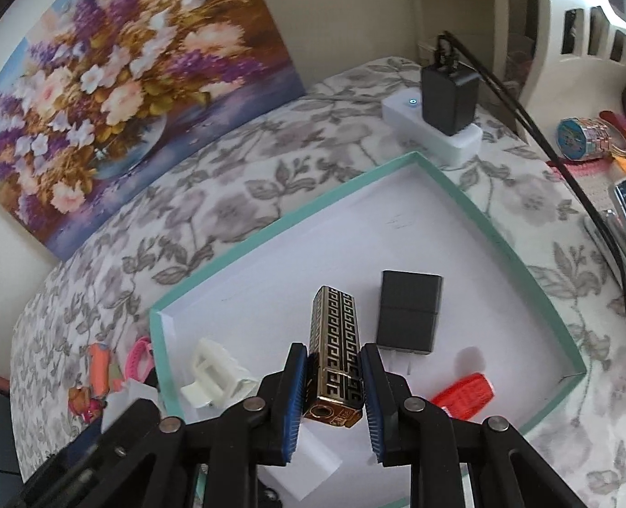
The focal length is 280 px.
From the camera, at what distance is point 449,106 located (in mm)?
202

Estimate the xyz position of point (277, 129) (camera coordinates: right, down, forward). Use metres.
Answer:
(-0.050, -0.171, 0.356)

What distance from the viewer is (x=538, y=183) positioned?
211 mm

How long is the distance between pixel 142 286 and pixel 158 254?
0.04 metres

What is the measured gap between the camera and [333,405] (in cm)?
8.7

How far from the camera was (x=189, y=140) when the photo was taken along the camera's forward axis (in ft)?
1.26

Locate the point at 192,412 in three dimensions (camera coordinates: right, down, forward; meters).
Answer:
(-0.111, 0.138, 0.204)

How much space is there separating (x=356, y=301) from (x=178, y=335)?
6.97 inches

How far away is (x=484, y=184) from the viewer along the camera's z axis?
22.9 centimetres

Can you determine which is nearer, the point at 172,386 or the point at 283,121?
the point at 172,386

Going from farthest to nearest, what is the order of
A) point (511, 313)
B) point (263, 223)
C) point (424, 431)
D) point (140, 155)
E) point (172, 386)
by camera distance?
point (140, 155), point (263, 223), point (172, 386), point (511, 313), point (424, 431)

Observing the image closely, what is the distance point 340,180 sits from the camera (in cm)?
27.7

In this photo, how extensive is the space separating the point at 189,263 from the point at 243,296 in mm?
91

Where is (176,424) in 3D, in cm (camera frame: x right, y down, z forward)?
(-3.9, 4.6, 6.1)

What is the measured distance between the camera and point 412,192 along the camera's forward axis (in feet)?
0.79

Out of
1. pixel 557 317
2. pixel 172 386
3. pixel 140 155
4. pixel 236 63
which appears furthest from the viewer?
pixel 140 155

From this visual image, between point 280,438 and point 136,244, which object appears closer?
point 280,438

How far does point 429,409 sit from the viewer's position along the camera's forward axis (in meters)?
0.07

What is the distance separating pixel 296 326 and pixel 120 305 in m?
0.25

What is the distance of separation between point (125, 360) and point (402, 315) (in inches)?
12.10

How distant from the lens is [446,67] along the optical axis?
0.591 feet

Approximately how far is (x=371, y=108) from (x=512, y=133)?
182 mm

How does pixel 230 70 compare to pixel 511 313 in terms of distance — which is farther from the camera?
pixel 230 70
